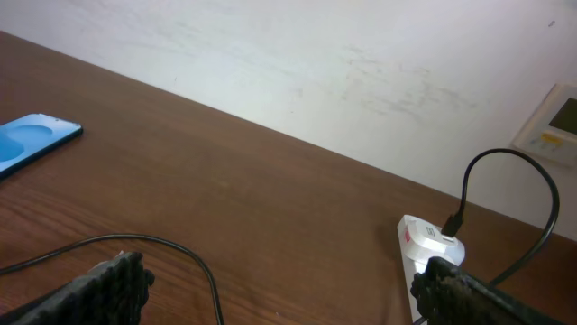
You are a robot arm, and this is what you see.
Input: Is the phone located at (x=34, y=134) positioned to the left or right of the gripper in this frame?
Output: left
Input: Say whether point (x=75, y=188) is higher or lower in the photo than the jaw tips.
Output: higher
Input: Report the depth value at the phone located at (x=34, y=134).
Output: 380 millimeters
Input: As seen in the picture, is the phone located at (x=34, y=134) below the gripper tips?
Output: no
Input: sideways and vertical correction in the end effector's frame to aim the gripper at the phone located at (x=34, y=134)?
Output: left: 332 millimeters / down: 54 millimeters
